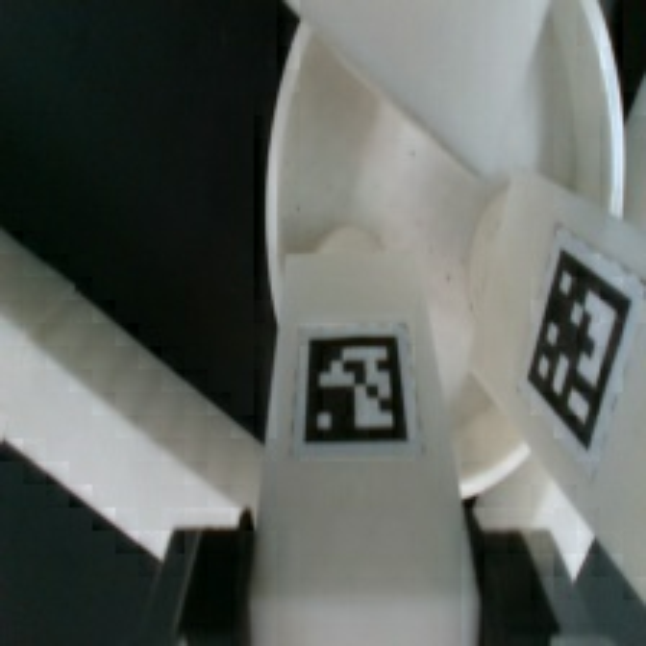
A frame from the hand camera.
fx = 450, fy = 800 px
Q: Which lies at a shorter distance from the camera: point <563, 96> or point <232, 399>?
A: point <563, 96>
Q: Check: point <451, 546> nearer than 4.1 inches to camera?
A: yep
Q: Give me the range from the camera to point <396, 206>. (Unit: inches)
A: approx. 6.0 inches
